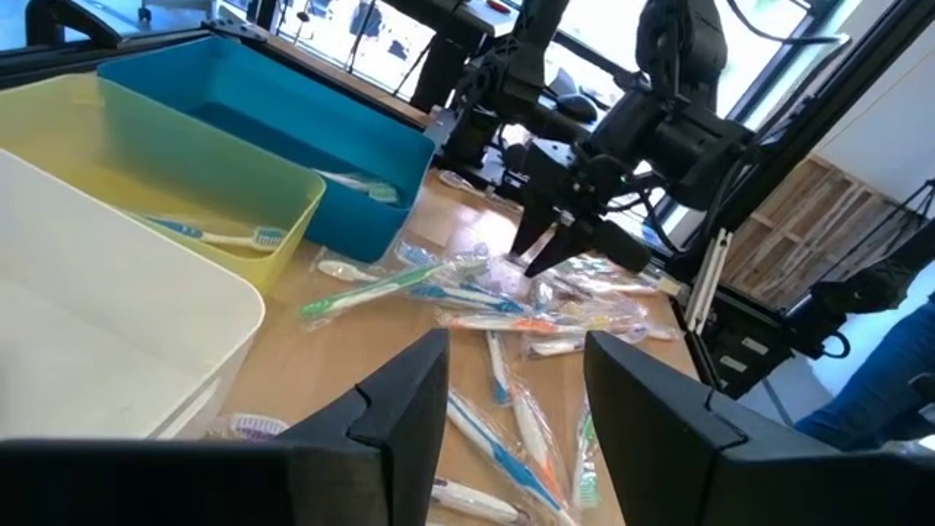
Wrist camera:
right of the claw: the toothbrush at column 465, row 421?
no
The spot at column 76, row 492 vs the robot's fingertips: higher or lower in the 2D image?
lower
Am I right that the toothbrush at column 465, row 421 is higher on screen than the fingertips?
no
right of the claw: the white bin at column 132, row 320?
no
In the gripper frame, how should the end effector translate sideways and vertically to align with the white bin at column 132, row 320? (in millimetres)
left 199 mm, then down 61 mm
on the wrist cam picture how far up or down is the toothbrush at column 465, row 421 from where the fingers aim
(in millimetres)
down 157 mm
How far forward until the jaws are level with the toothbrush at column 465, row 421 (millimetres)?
approximately 176 mm
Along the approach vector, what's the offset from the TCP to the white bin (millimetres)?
approximately 137 mm
